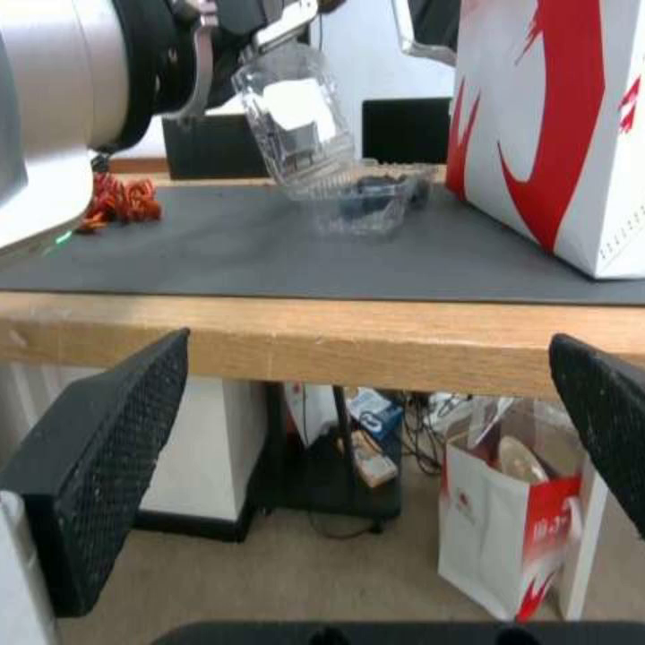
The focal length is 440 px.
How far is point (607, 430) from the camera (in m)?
0.097
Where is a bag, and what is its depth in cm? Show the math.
Position in the image: (507, 527)
Endpoints: (440, 507), (578, 510)
Apparent span = √((578 − 440)² + (510 − 507)²) = 138 px
Real span ≈ 29.5 cm
Distance = focal length × real span / apparent span = 440 × 29.5 / 138 = 94.1 cm
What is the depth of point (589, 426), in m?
0.104
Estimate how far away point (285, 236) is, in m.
0.389
